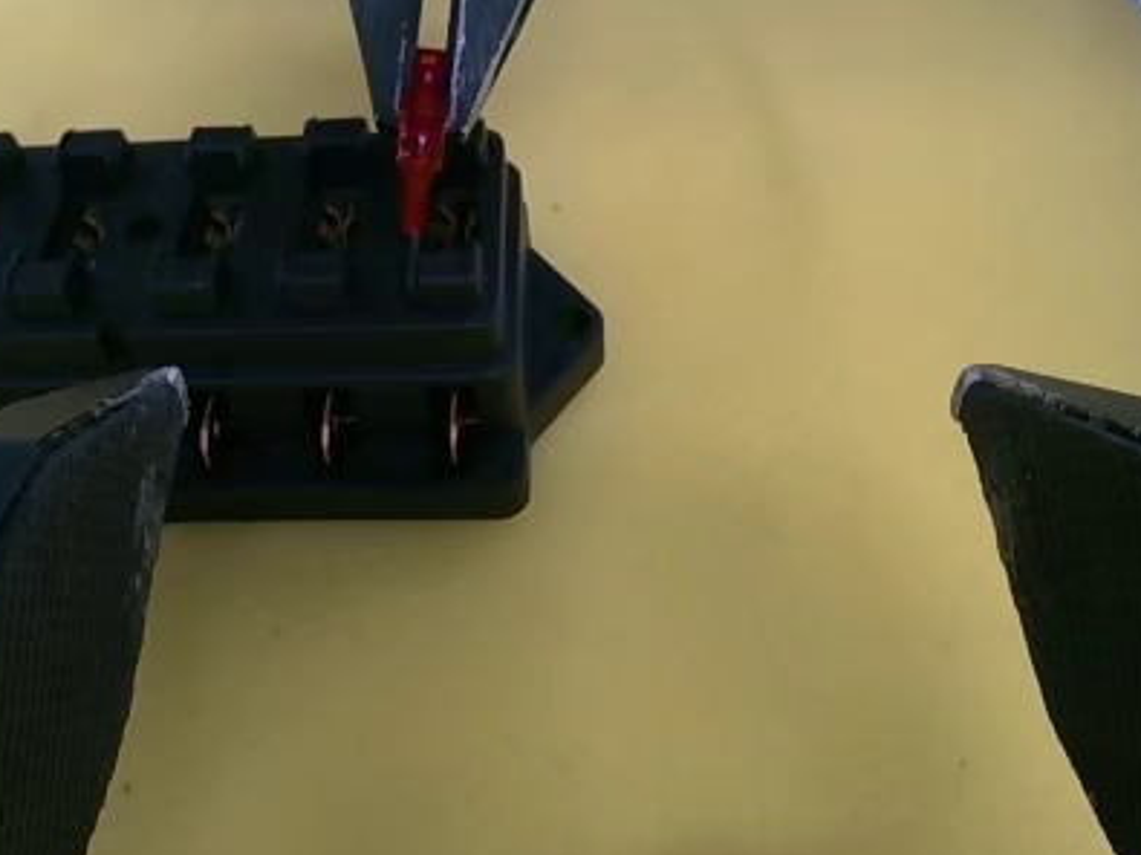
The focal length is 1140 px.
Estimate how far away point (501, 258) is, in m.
0.131
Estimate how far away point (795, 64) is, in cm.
19.3
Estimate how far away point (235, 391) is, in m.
0.134
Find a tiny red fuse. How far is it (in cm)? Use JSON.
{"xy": [423, 102], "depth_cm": 13.4}
